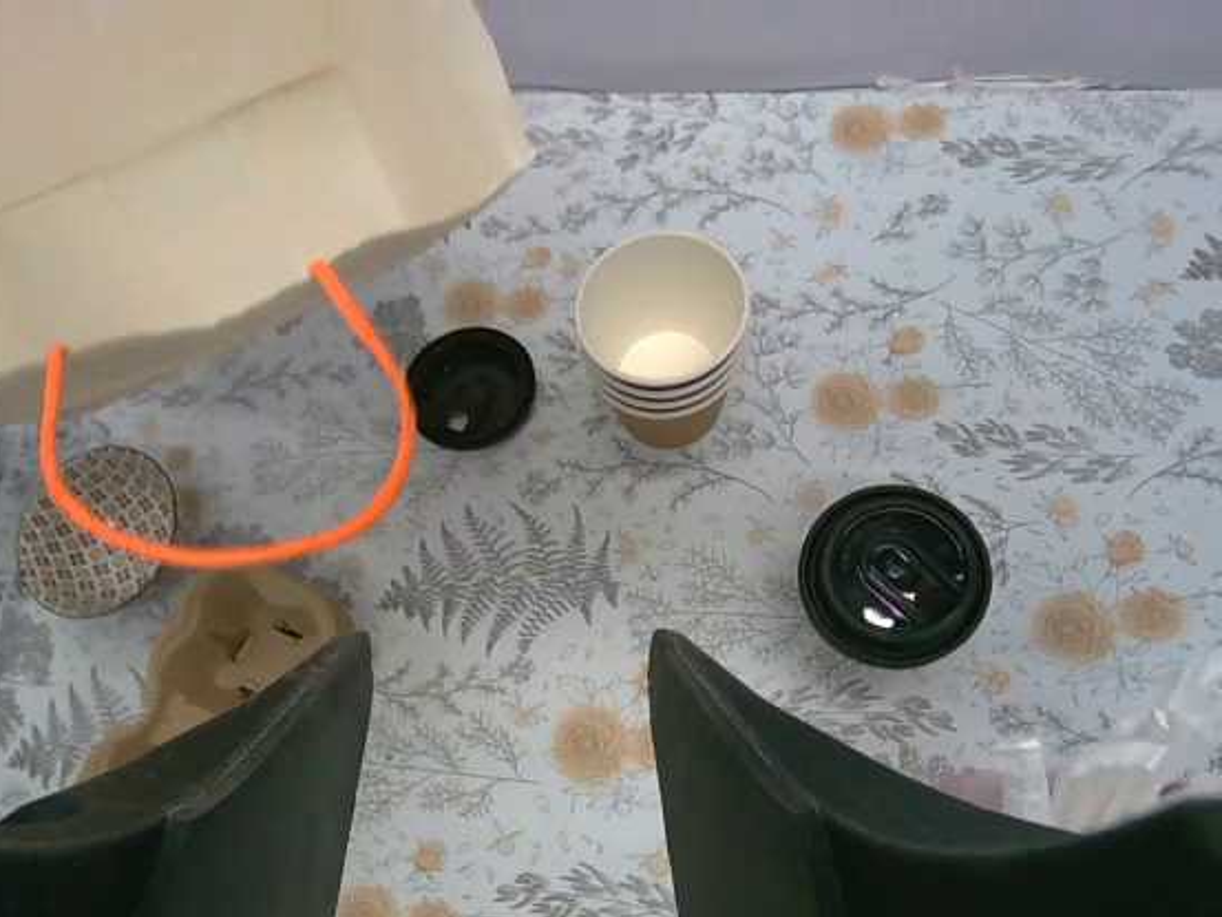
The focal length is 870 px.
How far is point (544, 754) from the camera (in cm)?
52.5
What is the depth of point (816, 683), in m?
0.503
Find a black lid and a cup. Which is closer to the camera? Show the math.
Black lid: at (896, 564), depth ~ 41.2 cm
Cup: at (664, 299), depth ~ 47.4 cm
Compare the depths: 41.2 < 47.4
Answer: black lid
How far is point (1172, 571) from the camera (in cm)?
47.9
